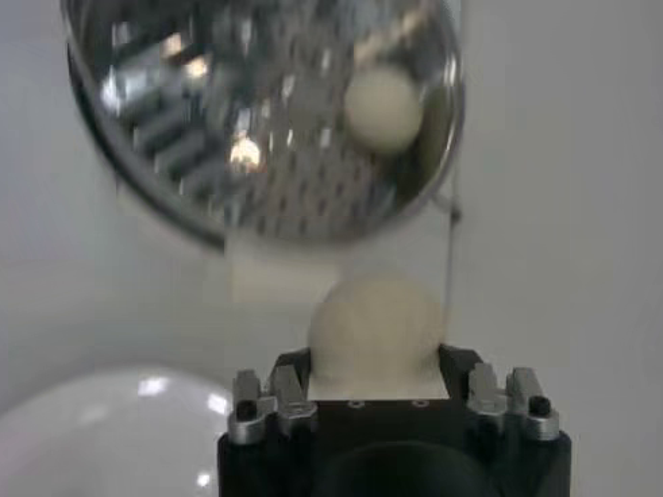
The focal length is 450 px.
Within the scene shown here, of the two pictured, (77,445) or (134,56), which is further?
(77,445)

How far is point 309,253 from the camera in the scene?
31.2 centimetres

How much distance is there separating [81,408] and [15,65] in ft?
1.056

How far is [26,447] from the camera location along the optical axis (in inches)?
15.17

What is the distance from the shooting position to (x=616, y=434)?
42.4cm

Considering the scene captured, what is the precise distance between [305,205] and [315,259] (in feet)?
0.251

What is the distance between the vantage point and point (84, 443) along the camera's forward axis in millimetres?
406

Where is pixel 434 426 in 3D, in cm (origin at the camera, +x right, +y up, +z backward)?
(3.5, -6.1, -14.9)

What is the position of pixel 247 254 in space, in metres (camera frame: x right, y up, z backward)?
(-0.054, -0.004, -0.296)

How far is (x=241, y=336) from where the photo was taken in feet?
1.581

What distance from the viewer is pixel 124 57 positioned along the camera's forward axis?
334 mm

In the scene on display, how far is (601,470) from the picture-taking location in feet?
1.381

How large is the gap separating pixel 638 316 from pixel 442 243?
25.3cm

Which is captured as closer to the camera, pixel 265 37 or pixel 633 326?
pixel 265 37

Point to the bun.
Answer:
[377,331]

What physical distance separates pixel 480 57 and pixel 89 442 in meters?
0.689

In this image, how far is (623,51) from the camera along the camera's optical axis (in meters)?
0.482

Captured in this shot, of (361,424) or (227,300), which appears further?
(227,300)
